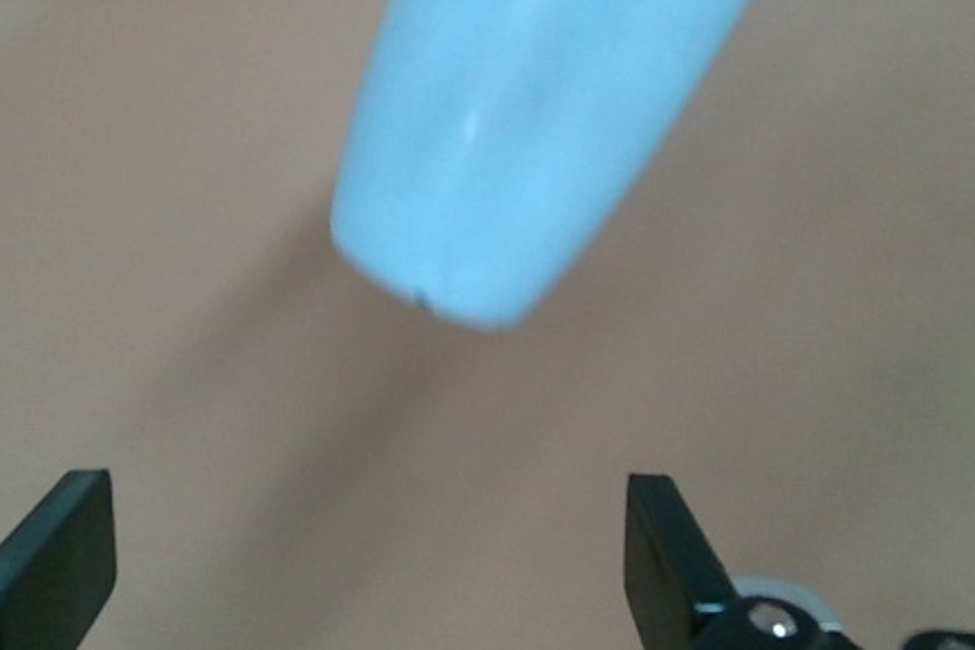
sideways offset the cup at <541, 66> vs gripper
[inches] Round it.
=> Right 2 in.
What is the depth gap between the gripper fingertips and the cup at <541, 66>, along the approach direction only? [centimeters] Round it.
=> 11 cm.
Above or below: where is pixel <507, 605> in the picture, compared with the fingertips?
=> Below.
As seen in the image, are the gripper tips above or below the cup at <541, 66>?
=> Below.
